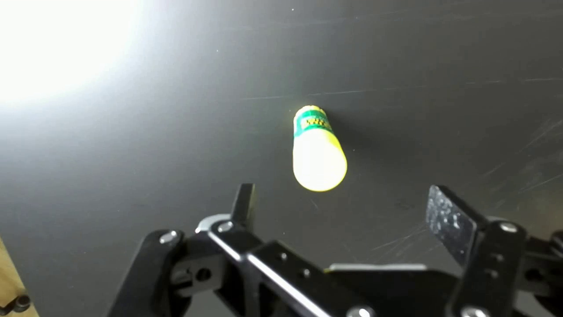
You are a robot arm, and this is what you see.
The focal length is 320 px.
In this image, is the glue at x=317, y=154 over 9.9 in away from the camera? no
How far apart, point to point, are the glue at x=317, y=154 and the spot at x=207, y=245 in inches? Tell me briefly. About 3.6 in.
How far away does the spot at x=537, y=18 sit from the point where this was shot in inches? Tell me briefly. That's 10.2 in.
So how far away from us is the spot at x=207, y=245 in this picture in inches? Tell me briefly. Approximately 4.4 in.
Which is nearer in depth, the spot at x=110, y=56 or the spot at x=118, y=225? Tell me briefly. the spot at x=110, y=56
Give an estimate of the distance between the spot at x=537, y=18 and the spot at x=347, y=68. [inches] Tell me briefly. It comes to 6.0 in.
